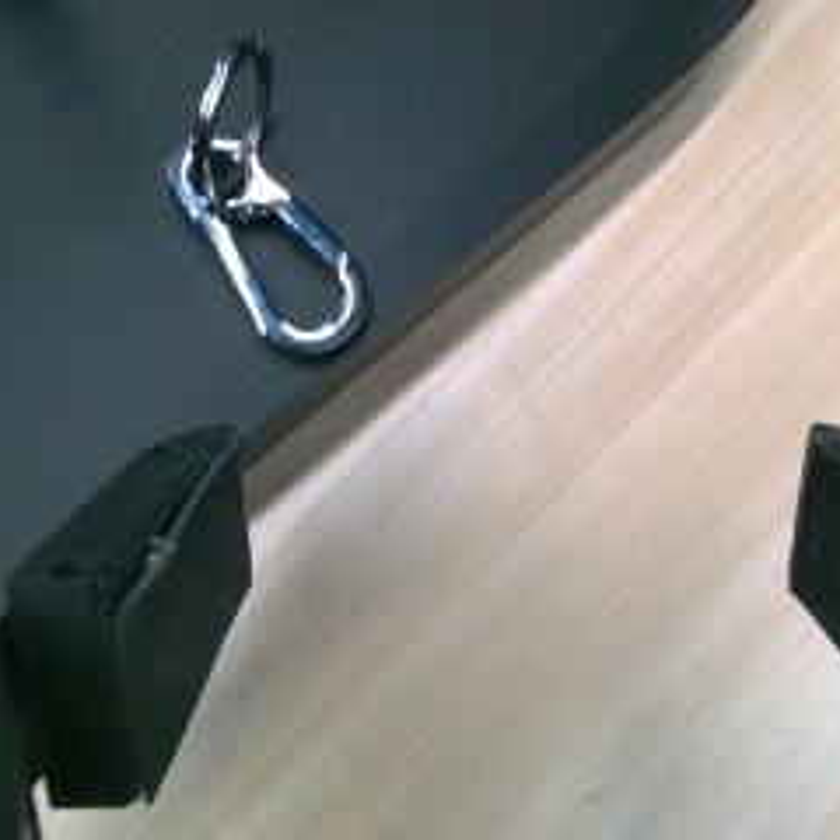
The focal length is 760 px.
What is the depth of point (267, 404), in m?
0.146
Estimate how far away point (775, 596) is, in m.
0.155
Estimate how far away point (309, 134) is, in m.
0.157
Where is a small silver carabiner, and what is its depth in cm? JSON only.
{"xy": [260, 201], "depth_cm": 15.1}
